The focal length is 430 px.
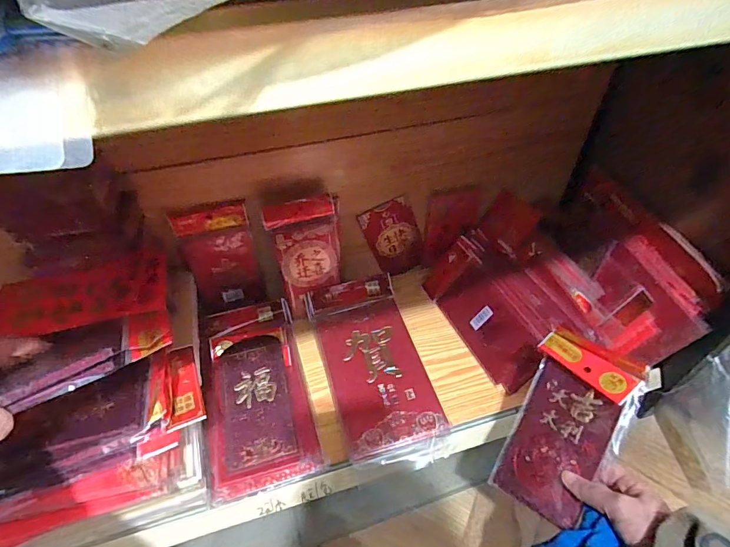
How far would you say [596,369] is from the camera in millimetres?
462

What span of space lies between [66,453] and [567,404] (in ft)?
1.656

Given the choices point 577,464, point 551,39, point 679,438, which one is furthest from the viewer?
point 679,438

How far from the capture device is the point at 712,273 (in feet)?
1.733

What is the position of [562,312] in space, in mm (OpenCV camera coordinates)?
(273, 54, 591)

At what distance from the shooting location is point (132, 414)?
1.402 feet

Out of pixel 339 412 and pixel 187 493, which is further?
pixel 339 412

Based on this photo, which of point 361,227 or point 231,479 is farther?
point 361,227

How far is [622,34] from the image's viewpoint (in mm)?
192

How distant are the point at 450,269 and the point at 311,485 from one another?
14.99 inches

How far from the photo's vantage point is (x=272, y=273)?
0.681 metres

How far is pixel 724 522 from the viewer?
58.8cm

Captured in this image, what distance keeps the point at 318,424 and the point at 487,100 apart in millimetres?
514

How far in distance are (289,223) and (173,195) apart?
15.0cm

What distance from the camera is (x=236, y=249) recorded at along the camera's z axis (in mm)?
627

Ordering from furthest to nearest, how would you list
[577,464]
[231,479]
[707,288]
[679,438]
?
[679,438]
[707,288]
[231,479]
[577,464]

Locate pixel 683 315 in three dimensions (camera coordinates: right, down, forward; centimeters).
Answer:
(39.9, 5.3, 53.7)

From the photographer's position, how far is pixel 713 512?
0.597 m

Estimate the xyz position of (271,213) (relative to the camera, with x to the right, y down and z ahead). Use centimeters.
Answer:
(-12.7, -8.1, 58.1)

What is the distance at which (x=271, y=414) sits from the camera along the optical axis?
0.535m

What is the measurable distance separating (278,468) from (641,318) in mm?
511

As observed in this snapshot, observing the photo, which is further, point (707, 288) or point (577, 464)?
point (707, 288)

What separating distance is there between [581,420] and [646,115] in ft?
1.425
